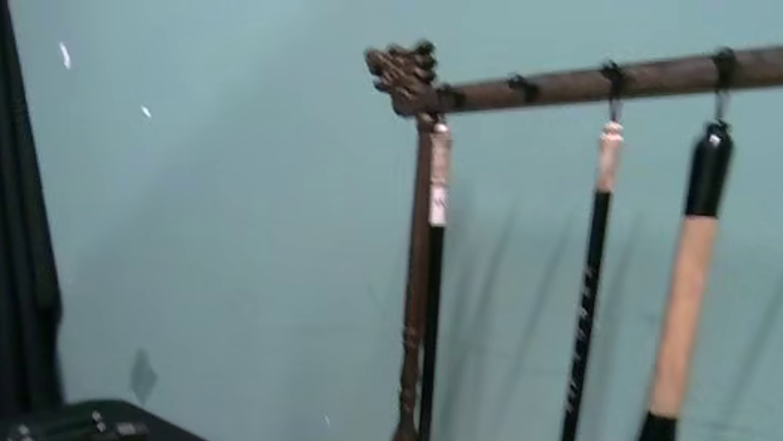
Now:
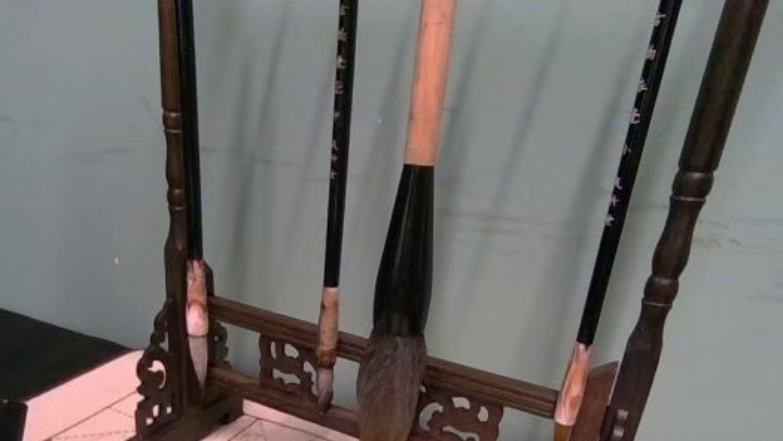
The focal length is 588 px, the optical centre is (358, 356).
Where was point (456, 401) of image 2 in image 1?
out of view
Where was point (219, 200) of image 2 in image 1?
hidden
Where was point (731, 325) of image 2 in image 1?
out of view
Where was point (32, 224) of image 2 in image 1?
[259, 380]
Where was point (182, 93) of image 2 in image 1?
[425, 317]
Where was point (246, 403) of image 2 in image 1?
out of view
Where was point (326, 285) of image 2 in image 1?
out of view
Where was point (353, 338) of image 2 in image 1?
out of view
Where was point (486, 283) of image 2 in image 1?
out of view
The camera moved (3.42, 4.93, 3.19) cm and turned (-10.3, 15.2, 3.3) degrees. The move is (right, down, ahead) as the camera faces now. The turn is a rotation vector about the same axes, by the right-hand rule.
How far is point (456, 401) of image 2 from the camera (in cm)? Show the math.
Same point in image 1: out of view, so can't triangulate
Depth ~ 29.0 cm
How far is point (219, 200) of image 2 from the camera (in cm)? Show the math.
Same point in image 1: hidden, so can't triangulate
Depth ~ 43.1 cm
